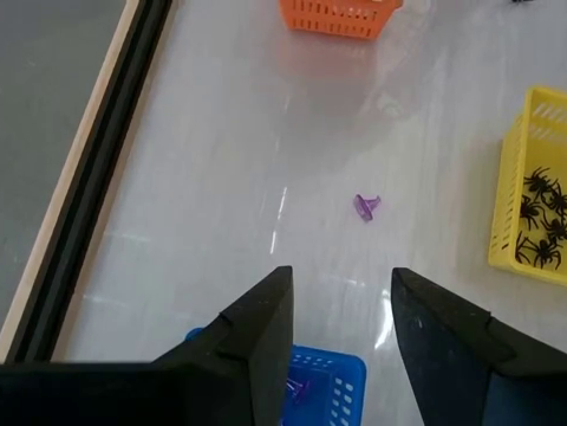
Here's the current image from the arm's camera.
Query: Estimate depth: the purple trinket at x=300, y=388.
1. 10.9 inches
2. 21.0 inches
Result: 1. 10.9 inches
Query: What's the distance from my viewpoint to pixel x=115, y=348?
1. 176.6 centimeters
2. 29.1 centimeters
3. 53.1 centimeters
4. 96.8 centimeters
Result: 2. 29.1 centimeters
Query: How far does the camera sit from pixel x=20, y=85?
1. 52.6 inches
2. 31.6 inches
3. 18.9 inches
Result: 1. 52.6 inches
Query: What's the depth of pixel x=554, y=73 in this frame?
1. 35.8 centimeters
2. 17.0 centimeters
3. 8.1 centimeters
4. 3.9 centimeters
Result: 1. 35.8 centimeters
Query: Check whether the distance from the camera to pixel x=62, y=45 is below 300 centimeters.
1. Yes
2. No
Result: 1. Yes
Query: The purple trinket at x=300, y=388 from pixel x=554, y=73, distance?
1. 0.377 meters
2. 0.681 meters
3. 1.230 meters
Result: 1. 0.377 meters
